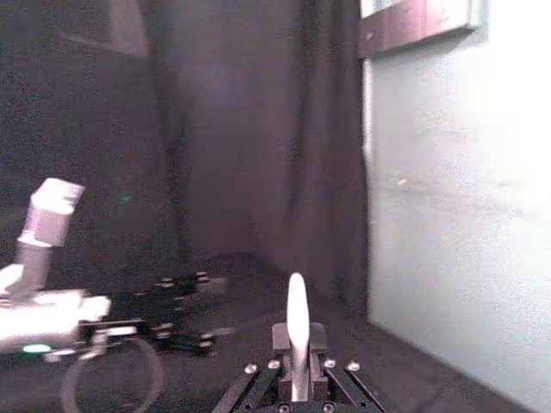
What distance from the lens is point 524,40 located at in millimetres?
552

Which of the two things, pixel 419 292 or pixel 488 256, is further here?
pixel 419 292

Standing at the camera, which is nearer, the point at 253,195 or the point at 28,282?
the point at 28,282

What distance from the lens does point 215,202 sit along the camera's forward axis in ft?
2.723

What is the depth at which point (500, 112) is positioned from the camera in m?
0.597

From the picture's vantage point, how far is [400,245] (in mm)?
820

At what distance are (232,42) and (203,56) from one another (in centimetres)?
7.3

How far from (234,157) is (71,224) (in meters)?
0.384

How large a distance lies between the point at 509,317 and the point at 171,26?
2.902 feet

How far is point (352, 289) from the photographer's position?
900mm

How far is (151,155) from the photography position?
29.38 inches

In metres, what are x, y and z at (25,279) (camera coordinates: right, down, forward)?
(-0.222, 0.064, 0.299)

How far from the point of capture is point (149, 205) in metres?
0.768

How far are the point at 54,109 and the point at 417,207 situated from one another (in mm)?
787

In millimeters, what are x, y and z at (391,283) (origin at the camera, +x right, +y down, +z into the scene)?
(296, 194, 862)

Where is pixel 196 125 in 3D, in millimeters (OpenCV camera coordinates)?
(-178, -187, 770)

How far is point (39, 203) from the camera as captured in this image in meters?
0.261

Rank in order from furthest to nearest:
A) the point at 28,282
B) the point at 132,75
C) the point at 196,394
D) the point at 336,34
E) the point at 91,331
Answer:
the point at 336,34 → the point at 132,75 → the point at 196,394 → the point at 91,331 → the point at 28,282

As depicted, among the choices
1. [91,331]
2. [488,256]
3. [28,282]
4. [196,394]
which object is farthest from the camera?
[488,256]

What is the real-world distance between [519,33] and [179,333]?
2.253 feet

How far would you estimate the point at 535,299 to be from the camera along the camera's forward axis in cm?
59.6

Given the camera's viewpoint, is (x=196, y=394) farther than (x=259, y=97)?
No

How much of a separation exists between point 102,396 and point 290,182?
59.4 centimetres
